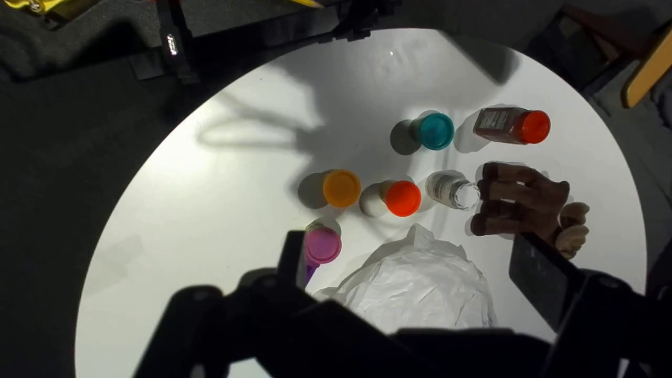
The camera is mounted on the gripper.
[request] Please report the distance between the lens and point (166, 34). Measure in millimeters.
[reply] 365mm or so.
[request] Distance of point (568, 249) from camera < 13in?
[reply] No.
